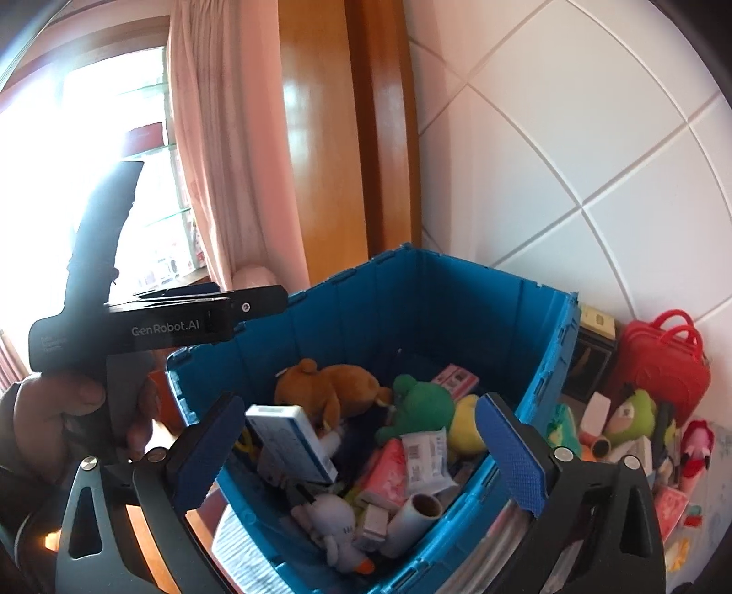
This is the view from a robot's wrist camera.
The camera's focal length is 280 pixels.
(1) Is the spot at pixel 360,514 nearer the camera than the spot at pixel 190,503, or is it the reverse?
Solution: the spot at pixel 190,503
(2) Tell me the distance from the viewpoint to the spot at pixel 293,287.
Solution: about 142.7 cm
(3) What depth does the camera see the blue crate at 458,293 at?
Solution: about 59.7 cm
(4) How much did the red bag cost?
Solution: I can't tell its price from the photo.
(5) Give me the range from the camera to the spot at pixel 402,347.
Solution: about 70.3 cm
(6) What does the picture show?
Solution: A gripper with blue pads is held near a bin of soft toys and small packages, with more items beside it, a red bag by a white tiled wall, and a bright curtained window.
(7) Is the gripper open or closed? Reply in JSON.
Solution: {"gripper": "open"}
